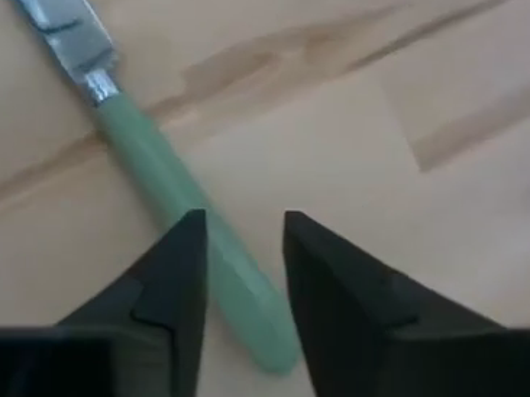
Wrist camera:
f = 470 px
| lateral and vertical fingertip move to the green handle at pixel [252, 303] | right: 5 mm; down: 39 mm |
| the green handle along-axis offset from the fingertips | 23 mm |
